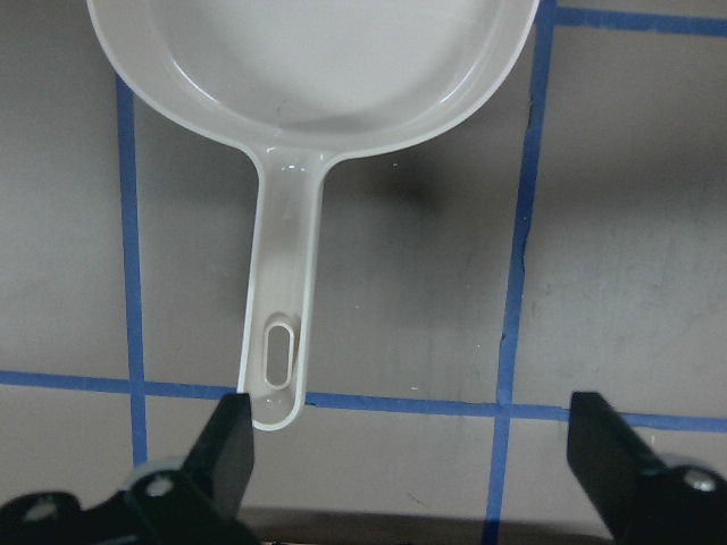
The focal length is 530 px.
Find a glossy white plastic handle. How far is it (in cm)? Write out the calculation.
Pixel: (274, 362)
Endpoints: (249, 287), (313, 291)
Size in pixels = √((313 − 249)² + (291 − 287)²) = 64 px
Actual size ≈ 2.9 cm
Depth = focal length × actual size ÷ size in pixels = 530 × 2.9 ÷ 64 = 24.0 cm
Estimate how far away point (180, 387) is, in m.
0.348
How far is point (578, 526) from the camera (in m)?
0.366
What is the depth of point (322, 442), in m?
0.355
